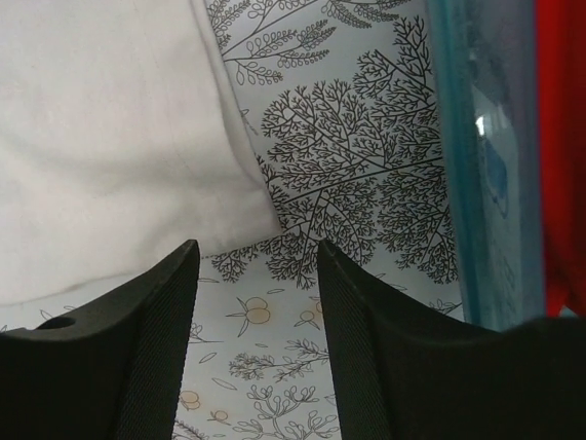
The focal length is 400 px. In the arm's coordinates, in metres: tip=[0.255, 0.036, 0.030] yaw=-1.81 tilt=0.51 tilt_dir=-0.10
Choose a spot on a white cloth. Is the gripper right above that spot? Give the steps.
White cloth: at (90, 144)
Spot straight below the gripper: (261, 225)
Gap right in the picture ≈ -0.068 m
Gap up in the picture ≈ 0.034 m
Picture right, in the arm's axes = (cos(yaw), sin(yaw)) = (cos(-1.81), sin(-1.81)) = (-0.237, -0.972)
Picture up, in the arm's axes = (-sin(yaw), cos(yaw)) = (0.972, -0.237)
Move = gap right × picture right + gap up × picture up = -0.068 × (-0.237, -0.972) + 0.034 × (0.972, -0.237) = (0.049, 0.058) m
New position = tip + move = (0.255, 0.036) + (0.049, 0.058) = (0.304, 0.094) m
Length of the move = √(0.049² + 0.058²) = 0.076 m
Lined up (within 0.02 m)? 0.076 ≥ 0.02, so no
